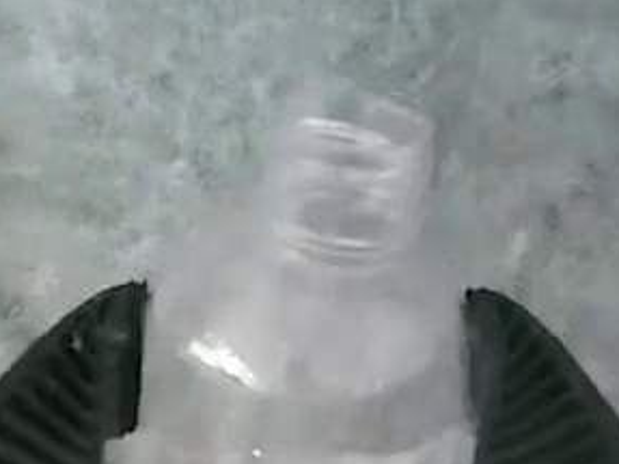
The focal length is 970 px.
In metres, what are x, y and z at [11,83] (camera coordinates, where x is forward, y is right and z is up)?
(0.149, -0.045, 0.023)

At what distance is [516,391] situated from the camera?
11.6cm

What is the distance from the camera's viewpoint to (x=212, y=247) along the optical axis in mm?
152

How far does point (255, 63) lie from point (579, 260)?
0.203 ft

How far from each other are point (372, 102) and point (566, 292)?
47mm

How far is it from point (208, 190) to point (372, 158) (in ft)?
0.091

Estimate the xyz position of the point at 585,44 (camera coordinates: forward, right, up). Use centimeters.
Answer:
(14.2, 4.1, 2.8)

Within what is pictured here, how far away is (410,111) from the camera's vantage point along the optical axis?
14.7 cm

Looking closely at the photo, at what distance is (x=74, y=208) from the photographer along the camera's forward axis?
15.8 cm

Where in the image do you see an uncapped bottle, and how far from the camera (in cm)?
(354,188), 14.1 cm

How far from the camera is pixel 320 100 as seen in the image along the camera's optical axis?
0.481ft

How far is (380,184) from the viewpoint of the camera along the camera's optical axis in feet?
0.468

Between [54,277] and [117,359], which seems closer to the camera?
[117,359]

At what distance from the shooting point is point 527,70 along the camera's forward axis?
14.4 centimetres

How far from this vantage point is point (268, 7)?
0.463 ft

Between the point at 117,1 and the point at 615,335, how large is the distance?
0.098 m
